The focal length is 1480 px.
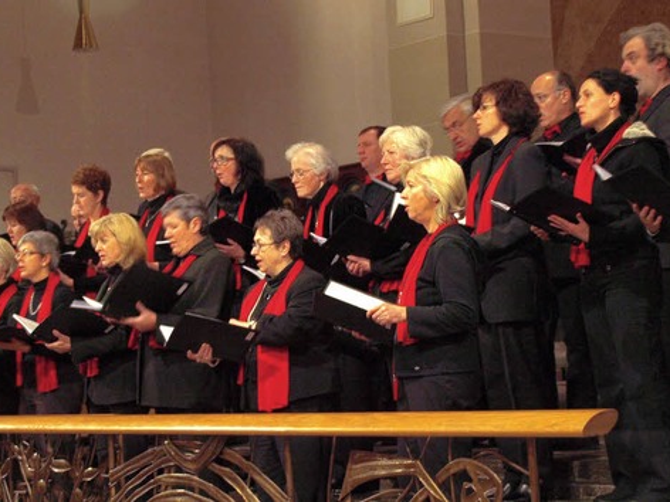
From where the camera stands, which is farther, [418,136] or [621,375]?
[418,136]

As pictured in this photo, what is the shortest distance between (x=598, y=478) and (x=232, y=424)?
6.00 ft

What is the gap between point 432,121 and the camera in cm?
959

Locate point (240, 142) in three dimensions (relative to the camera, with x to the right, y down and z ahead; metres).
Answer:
(-0.44, -0.51, 6.91)

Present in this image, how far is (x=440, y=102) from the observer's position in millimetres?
9457

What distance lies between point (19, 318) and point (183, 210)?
2.90 feet

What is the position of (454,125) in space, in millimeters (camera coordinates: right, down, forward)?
(530, -555, 6570)

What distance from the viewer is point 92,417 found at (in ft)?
16.6

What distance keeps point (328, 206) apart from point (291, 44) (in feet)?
18.2

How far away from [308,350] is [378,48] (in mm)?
5532

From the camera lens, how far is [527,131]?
5.83 meters

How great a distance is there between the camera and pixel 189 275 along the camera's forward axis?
610 cm

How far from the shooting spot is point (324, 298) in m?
5.03

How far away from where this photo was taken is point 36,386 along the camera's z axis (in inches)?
267

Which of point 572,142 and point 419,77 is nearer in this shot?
point 572,142

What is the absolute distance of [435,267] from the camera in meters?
5.15

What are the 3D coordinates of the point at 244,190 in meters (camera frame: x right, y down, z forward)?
(-0.42, -0.28, 6.91)

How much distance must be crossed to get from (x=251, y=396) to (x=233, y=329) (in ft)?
1.16

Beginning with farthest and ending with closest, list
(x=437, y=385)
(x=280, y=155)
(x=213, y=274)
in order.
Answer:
(x=280, y=155)
(x=213, y=274)
(x=437, y=385)

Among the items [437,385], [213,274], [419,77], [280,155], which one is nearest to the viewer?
[437,385]

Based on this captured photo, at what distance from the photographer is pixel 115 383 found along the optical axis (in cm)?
630

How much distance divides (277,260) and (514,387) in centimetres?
106

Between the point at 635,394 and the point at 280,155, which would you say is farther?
the point at 280,155
